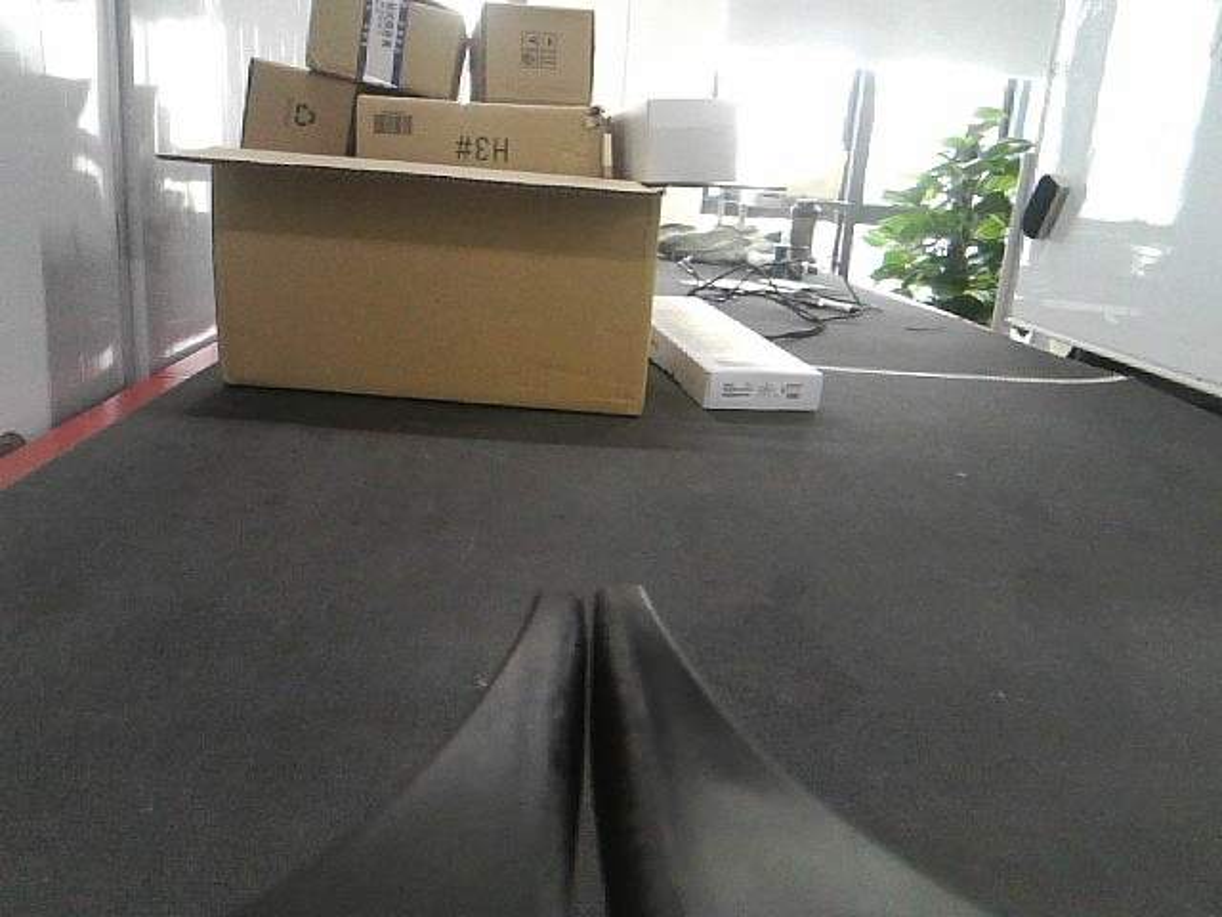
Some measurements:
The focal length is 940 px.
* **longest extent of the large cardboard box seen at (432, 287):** 443 millimeters
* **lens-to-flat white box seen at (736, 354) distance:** 1144 millimeters
